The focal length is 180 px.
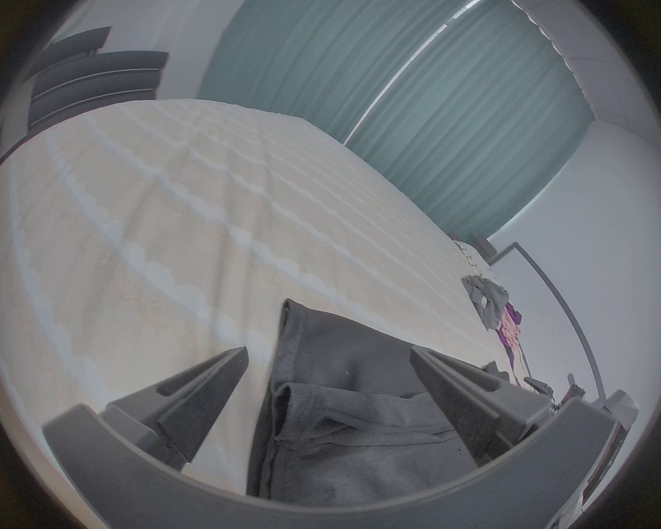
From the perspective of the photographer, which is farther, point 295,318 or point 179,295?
point 295,318

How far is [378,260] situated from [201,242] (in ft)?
0.796

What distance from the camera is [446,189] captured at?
1.397 meters

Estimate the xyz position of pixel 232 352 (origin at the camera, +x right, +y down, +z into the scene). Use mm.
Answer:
(-51, 46, 81)

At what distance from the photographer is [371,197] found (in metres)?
0.510

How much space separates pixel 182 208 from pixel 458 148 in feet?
6.102

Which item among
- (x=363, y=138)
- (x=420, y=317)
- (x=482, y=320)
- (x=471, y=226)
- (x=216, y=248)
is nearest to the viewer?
(x=216, y=248)

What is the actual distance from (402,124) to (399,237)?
1365 millimetres

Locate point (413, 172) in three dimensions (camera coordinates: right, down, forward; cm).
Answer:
(73.2, -81.6, 137.1)

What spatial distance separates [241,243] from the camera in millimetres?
151

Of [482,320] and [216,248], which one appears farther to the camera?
[482,320]

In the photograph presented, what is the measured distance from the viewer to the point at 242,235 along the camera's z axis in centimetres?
15.6

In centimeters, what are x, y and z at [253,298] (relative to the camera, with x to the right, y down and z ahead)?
(-5.8, 2.5, 12.8)

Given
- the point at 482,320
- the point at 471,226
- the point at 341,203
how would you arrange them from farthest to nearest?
the point at 471,226
the point at 482,320
the point at 341,203

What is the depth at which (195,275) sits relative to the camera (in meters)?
0.110

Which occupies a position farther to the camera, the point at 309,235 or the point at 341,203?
the point at 341,203

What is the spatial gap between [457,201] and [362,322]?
6.108 ft

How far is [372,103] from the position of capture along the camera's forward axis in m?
1.104

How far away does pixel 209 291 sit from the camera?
0.111m

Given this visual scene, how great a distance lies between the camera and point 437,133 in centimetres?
112.8

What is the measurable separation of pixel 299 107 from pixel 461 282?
5.681 feet

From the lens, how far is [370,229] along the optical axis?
0.345 m

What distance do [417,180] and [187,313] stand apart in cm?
176.0
